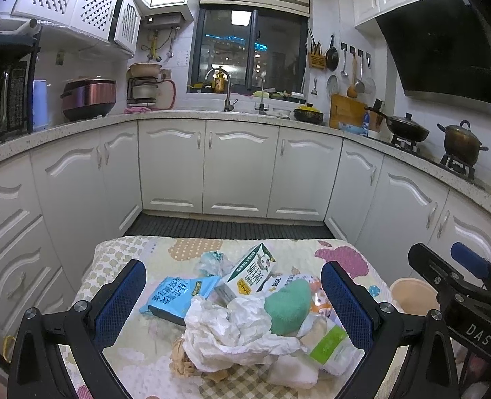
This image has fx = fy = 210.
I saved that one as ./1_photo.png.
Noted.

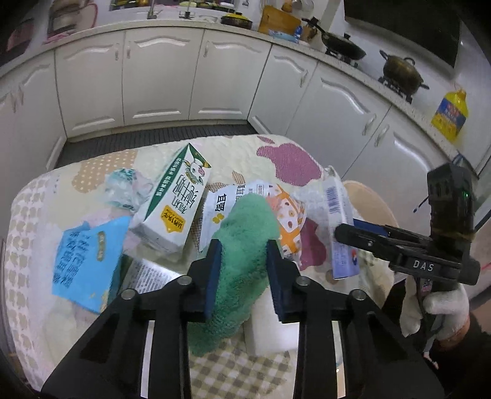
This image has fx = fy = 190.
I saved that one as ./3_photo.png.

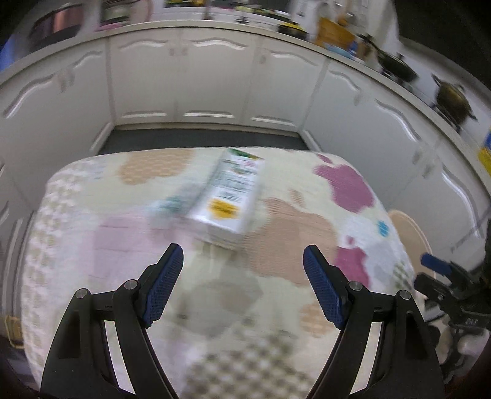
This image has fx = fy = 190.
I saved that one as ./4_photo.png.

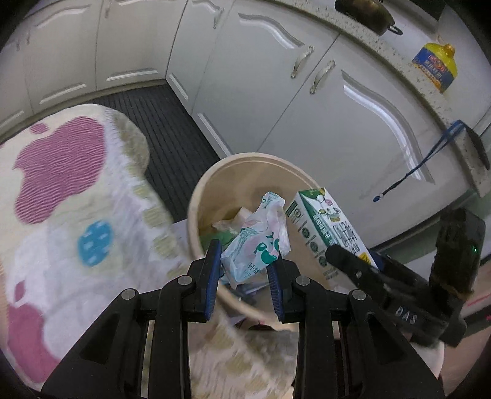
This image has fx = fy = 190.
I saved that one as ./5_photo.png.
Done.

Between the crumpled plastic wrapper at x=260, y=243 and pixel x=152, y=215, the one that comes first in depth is the crumpled plastic wrapper at x=260, y=243.
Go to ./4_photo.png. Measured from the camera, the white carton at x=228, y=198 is 0.19 m away.
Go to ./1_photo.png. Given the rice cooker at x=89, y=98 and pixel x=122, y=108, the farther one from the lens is pixel x=122, y=108.
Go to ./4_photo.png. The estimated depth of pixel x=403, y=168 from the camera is 0.56 m.
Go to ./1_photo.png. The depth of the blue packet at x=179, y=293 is 0.25 m.
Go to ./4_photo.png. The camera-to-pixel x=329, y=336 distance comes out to 0.15 m.
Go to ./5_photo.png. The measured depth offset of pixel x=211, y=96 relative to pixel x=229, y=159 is 0.42 m.
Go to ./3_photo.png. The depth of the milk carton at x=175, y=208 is 0.17 m.
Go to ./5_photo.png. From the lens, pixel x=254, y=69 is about 0.49 m away.
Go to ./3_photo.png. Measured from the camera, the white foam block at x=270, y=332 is 0.13 m away.
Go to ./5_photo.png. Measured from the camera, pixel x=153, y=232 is 0.13 m away.
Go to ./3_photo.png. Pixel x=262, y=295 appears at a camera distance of 0.15 m.
